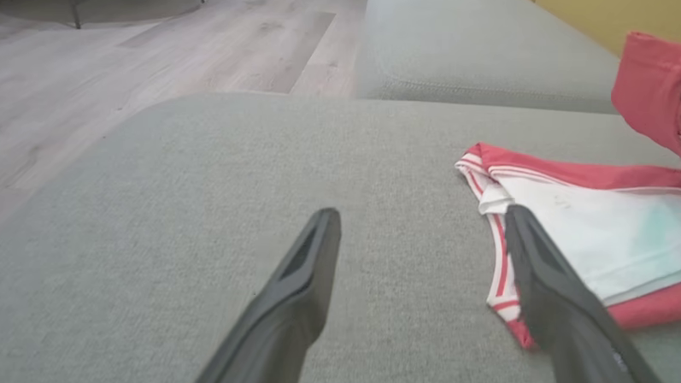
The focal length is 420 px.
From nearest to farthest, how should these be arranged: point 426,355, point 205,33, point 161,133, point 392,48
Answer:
point 426,355
point 161,133
point 392,48
point 205,33

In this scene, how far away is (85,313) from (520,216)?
248mm

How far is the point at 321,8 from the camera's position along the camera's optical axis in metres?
2.313

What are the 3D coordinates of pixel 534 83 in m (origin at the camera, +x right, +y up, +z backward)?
(0.321, 0.180, -0.638)

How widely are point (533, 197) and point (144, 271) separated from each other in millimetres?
258

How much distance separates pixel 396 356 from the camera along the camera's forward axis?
8.70 inches

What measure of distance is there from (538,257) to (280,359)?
51 millimetres

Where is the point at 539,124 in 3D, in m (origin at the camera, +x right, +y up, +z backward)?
(0.219, 0.074, -0.427)

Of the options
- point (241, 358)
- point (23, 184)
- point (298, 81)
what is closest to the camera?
point (241, 358)

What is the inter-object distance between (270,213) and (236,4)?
2.336 metres

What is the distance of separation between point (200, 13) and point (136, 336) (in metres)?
2.223

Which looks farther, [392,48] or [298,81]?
[298,81]

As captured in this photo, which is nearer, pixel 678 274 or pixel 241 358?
pixel 241 358

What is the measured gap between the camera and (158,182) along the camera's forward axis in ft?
1.156

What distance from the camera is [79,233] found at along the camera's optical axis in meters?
0.310

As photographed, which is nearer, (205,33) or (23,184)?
(23,184)

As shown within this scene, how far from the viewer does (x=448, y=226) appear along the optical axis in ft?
0.950

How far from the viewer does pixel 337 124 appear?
0.430 metres

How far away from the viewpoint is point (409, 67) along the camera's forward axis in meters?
0.672

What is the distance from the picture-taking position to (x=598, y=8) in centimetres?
95.8

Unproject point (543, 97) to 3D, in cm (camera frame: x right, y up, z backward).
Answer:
(33.3, 15.4, -63.4)

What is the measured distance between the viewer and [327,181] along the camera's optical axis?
0.339 metres

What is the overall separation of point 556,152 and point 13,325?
0.409 metres
